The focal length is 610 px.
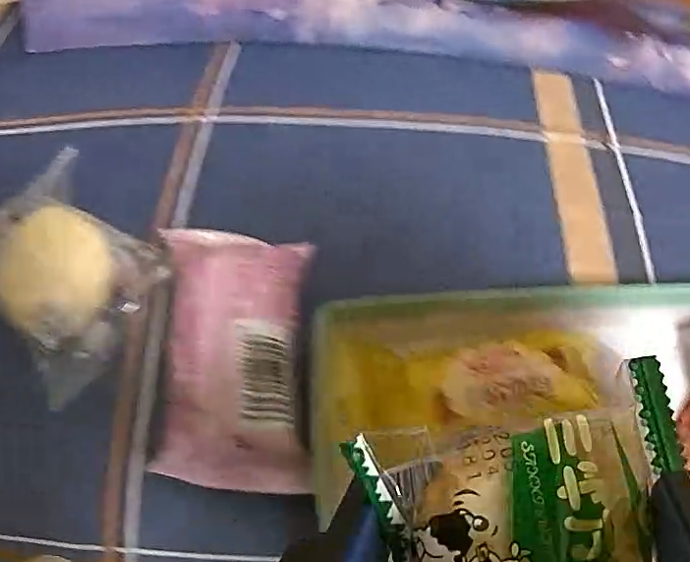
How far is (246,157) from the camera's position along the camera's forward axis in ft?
1.02

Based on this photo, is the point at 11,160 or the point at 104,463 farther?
the point at 11,160

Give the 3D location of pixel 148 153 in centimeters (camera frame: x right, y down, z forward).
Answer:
(-10.9, -6.9, 31.2)

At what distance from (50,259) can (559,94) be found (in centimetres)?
30.1

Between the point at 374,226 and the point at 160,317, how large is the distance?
109 millimetres

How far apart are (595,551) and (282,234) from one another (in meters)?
0.22

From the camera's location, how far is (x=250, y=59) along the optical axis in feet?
1.17

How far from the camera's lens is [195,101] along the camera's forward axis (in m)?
0.33

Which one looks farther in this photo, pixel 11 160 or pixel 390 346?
pixel 11 160

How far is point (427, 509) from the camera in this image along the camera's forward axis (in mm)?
102

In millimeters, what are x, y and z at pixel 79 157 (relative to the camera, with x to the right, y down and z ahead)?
(-153, -68, 311)

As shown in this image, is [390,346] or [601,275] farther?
[601,275]

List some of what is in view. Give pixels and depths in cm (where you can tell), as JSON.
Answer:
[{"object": "tray", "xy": [599, 299], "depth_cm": 24.0}, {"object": "pink pack", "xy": [235, 363], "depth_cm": 21.1}, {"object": "blue table", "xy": [422, 166], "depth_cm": 30.9}, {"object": "clear-wrapped bun", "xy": [53, 270]}, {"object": "cow packet", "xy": [520, 540], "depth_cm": 9.7}]

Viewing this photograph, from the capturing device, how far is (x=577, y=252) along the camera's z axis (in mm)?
283

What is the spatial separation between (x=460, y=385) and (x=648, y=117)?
26.0 cm

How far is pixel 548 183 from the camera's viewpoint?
12.10 inches

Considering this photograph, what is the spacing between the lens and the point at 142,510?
0.21m

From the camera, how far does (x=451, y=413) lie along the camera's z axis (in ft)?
0.61
